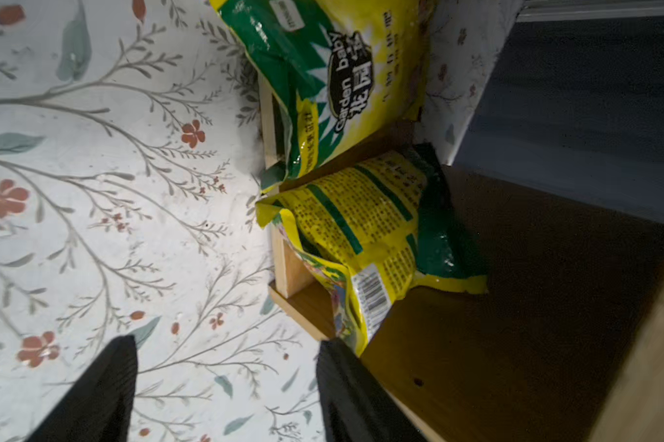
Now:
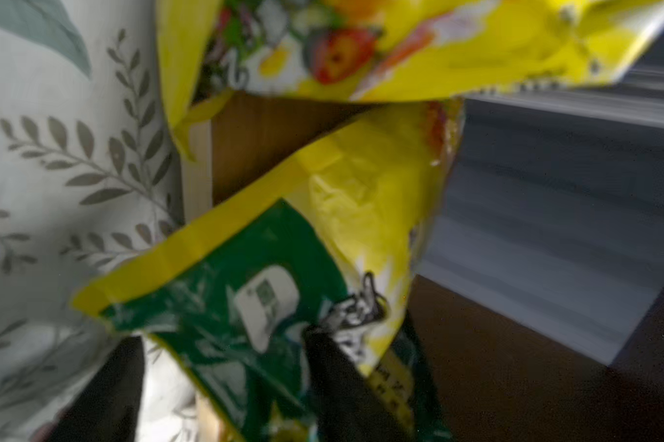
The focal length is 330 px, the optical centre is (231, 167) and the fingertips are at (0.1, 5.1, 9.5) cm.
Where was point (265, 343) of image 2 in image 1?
[287, 28]
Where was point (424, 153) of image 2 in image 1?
out of view
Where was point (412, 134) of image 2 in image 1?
out of view
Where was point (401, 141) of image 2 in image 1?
out of view
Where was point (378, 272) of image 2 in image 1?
[362, 31]
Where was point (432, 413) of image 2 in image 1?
[446, 212]
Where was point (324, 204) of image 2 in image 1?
out of view
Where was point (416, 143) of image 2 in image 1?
out of view
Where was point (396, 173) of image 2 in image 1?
out of view
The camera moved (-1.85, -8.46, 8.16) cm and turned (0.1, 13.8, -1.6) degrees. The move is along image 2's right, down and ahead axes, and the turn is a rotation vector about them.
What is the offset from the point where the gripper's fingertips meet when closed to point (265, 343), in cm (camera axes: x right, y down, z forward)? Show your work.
Same point in image 1: (287, 28)
Lens distortion: small, but non-square pixels can throw off triangulation
Estimated depth ≈ 6.3 cm
Right of the camera ≈ 0.6 cm
Down from the camera ≈ 3.1 cm
Offset = (right, down, depth) − fingertips = (0.6, 3.1, 6.3) − (0.1, 5.1, 9.5) = (0.5, -2.0, -3.2) cm
If I closed now, would that point be between the fingertips? no
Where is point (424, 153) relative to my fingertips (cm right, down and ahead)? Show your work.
Same point in image 1: out of view, so can't triangulate
Estimated depth ≈ 10.3 cm
Right of the camera = (x − centre x) × depth ÷ focal length = (424 − 231) × 10.3 ÷ 330 = 6.0 cm
Down from the camera = (y − centre y) × depth ÷ focal length = (153 − 167) × 10.3 ÷ 330 = -0.4 cm
Offset = (right, down, depth) − fingertips = (6.0, -0.4, 10.3) − (0.1, 5.1, 9.5) = (5.9, -5.5, 0.8) cm
If I closed now, would that point be between the fingertips? no
